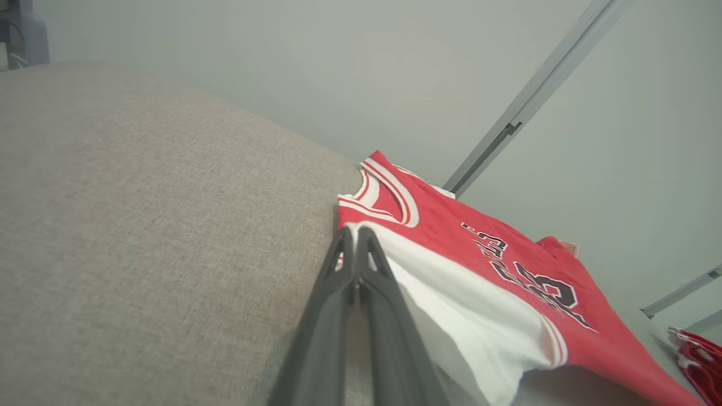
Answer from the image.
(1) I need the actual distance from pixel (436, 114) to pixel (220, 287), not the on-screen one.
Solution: approximately 0.60 m
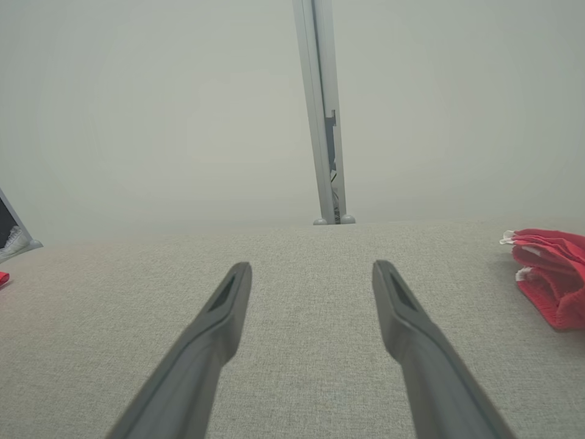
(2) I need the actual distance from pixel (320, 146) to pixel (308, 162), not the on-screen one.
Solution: approximately 0.05 m
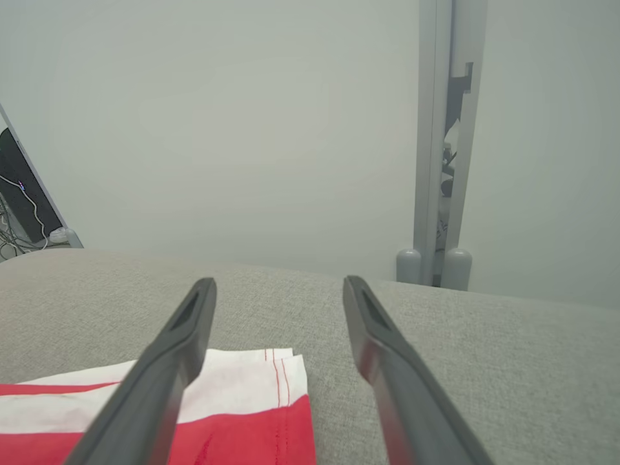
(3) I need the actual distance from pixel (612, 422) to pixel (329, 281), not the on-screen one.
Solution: approximately 0.20 m
